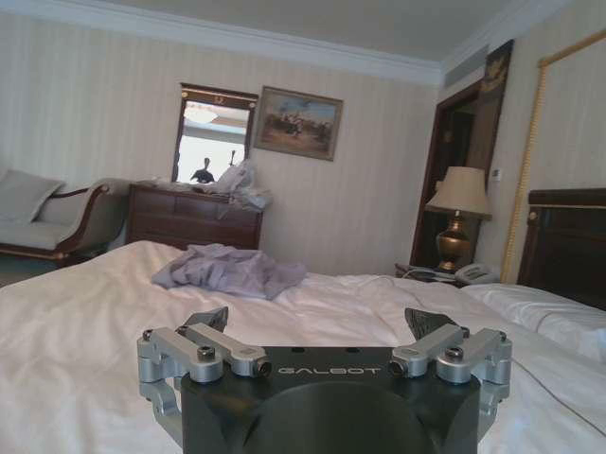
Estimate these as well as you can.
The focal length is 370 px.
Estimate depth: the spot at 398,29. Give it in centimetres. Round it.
The spot at 398,29 sits about 313 centimetres away.
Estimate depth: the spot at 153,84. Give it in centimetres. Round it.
Maybe 354 centimetres.
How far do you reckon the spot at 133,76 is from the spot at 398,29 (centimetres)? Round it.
About 247 centimetres apart.
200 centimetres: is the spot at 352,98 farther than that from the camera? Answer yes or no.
yes
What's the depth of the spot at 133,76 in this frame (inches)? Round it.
139 inches or so.
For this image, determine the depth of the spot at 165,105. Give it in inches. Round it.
Roughly 140 inches.
